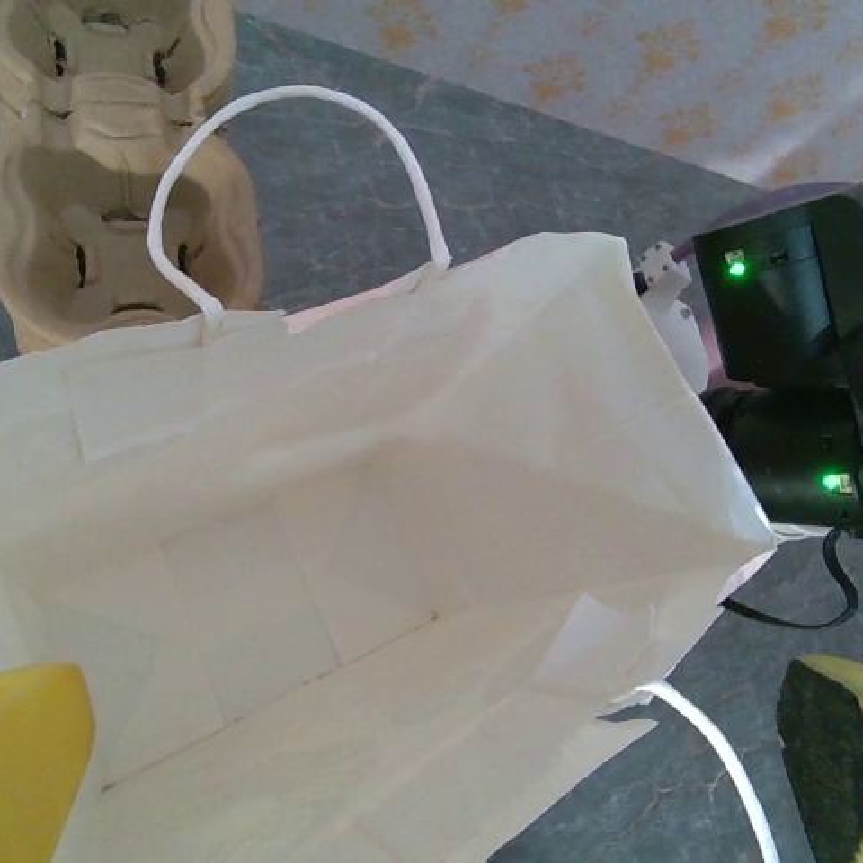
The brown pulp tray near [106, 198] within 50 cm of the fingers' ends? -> Yes
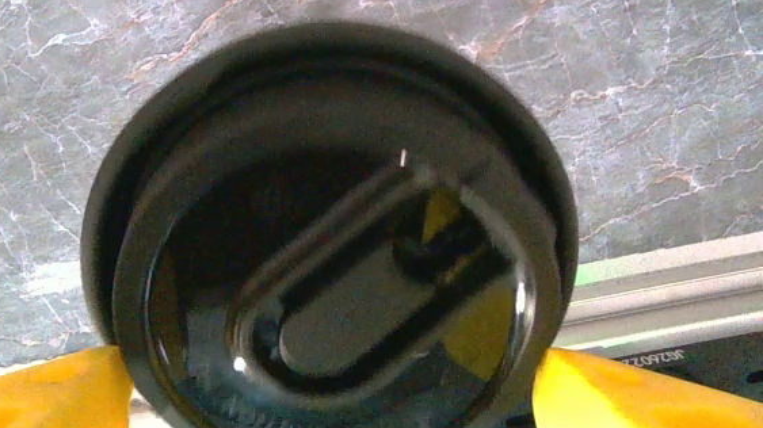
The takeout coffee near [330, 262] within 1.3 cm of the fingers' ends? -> No
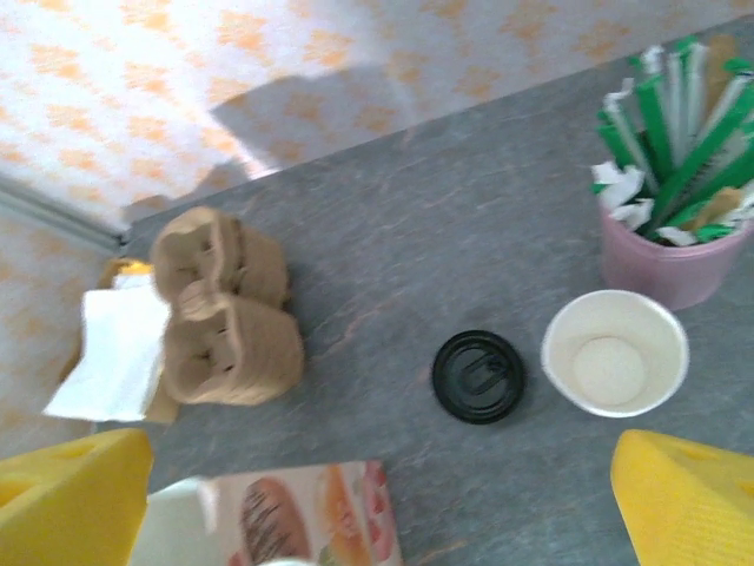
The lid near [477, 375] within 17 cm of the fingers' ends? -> No
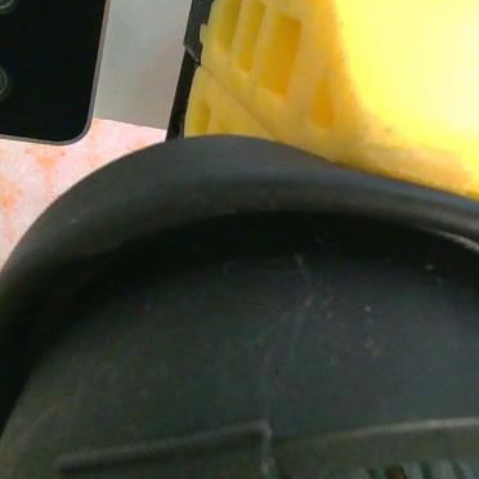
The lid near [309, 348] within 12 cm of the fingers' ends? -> Yes
